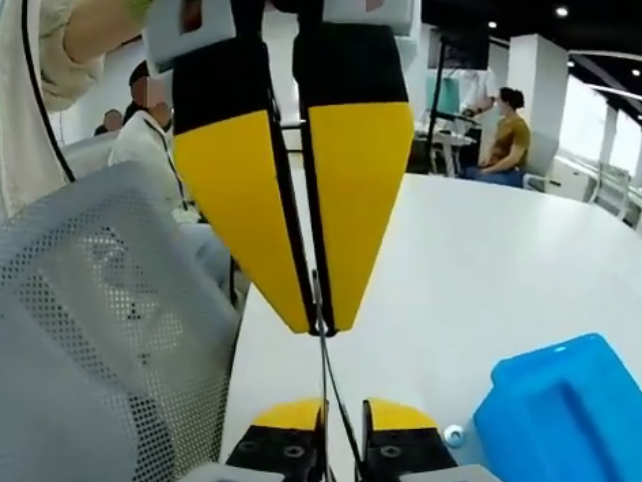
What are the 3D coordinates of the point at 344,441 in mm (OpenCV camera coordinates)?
(12, 117, 139)

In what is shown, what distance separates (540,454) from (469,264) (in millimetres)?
260

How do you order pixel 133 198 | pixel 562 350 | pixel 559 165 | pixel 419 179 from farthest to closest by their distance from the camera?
1. pixel 559 165
2. pixel 419 179
3. pixel 133 198
4. pixel 562 350

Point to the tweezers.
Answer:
[324, 351]

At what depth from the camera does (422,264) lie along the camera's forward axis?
0.312 meters

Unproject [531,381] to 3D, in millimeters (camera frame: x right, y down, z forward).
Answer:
(140, 93, 137)

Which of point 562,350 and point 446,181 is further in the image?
point 446,181

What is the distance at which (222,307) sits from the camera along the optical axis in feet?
0.739

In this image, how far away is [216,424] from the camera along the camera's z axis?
0.157m

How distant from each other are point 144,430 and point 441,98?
1925 mm

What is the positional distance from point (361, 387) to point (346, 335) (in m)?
0.049

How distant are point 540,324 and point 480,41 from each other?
1751 mm

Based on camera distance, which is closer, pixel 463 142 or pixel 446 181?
pixel 446 181

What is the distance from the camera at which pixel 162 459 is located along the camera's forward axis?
0.115 metres

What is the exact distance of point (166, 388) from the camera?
150mm

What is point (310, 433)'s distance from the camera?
72 millimetres

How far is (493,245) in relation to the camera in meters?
0.358

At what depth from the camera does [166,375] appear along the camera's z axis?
155 mm
